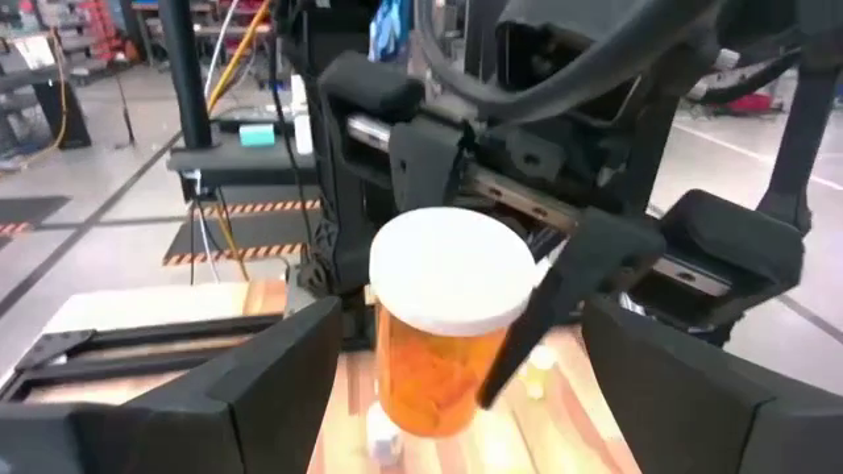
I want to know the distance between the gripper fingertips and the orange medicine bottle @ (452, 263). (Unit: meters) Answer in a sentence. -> Measured at the fingertips, my distance to the orange medicine bottle @ (452, 263) is 0.014 m.
